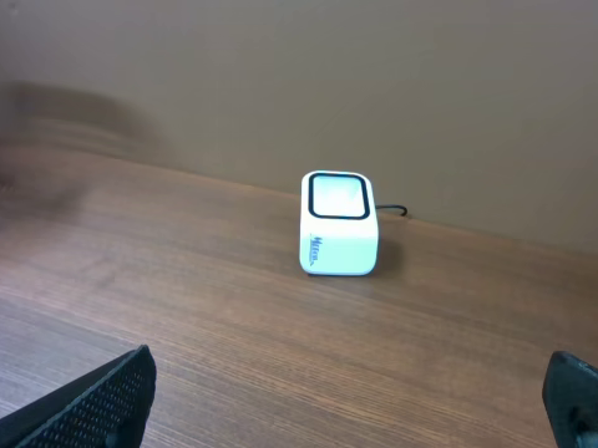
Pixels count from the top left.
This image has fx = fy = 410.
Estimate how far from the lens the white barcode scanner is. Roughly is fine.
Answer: 458 millimetres.
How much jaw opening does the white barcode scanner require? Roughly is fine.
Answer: 87 millimetres.
